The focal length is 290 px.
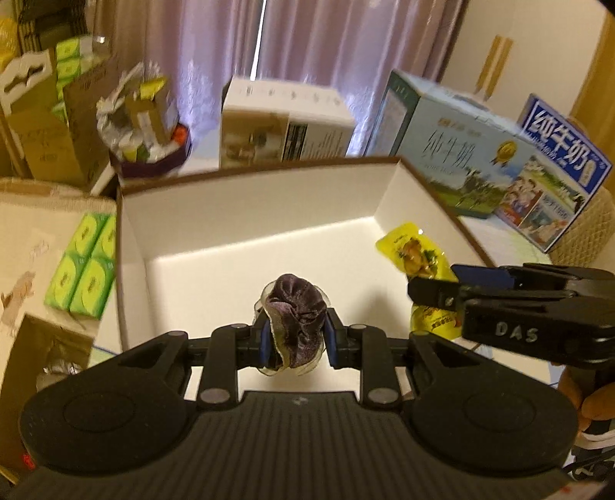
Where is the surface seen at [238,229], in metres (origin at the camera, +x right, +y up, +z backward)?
(-0.073, 0.018, -0.341)

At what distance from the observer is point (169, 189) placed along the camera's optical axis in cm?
25.5

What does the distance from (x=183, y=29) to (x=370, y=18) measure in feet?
2.83

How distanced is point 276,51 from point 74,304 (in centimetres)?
123.8

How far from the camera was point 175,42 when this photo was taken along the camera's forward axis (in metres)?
1.03

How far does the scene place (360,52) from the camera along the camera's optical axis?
107.2 centimetres

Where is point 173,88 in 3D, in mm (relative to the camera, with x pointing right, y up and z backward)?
(-649, 800, -1212)

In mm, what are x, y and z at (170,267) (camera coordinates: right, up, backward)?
(-154, -28, -319)

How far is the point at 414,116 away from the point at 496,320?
0.33 m

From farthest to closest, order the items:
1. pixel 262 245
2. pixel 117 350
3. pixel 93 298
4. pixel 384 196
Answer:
1. pixel 93 298
2. pixel 384 196
3. pixel 262 245
4. pixel 117 350

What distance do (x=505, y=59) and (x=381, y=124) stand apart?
2.118ft

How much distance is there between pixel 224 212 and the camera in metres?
0.31

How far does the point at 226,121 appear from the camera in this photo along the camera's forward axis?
34.1 cm

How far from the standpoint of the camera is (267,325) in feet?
0.42

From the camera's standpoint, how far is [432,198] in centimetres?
32.4

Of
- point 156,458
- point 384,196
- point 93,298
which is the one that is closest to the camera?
point 156,458

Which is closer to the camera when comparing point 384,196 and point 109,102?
point 384,196

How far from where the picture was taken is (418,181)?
339mm

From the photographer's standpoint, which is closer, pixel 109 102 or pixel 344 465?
pixel 344 465

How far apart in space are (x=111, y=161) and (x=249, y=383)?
0.94 meters

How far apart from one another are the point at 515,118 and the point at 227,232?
0.82 m

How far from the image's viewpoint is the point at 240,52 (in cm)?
107.8
